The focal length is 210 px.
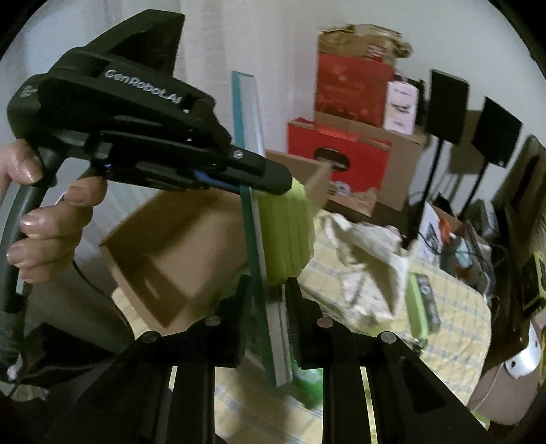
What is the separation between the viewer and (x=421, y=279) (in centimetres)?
25.3

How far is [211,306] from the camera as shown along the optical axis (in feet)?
0.651

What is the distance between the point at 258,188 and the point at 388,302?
25.9 cm

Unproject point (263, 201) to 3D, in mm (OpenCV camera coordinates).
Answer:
(-3, -15, 127)

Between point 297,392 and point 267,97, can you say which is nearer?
point 297,392

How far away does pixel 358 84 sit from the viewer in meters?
0.463

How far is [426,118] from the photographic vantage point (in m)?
0.464

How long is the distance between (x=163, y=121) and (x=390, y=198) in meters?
0.720

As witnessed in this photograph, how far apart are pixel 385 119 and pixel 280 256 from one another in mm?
624

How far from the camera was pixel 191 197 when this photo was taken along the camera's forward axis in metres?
0.400

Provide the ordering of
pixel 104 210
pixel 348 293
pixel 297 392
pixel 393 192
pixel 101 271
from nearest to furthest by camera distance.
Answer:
pixel 297 392 < pixel 348 293 < pixel 104 210 < pixel 101 271 < pixel 393 192

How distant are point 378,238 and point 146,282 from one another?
0.377m

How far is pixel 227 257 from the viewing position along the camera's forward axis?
33.9cm

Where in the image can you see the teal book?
(257, 219)

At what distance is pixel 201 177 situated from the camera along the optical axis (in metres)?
0.130

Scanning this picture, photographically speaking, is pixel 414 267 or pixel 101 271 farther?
pixel 101 271

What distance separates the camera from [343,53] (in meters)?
0.431

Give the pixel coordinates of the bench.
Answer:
(454, 328)

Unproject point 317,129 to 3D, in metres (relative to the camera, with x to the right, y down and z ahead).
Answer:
(0.146, -0.285, 0.559)
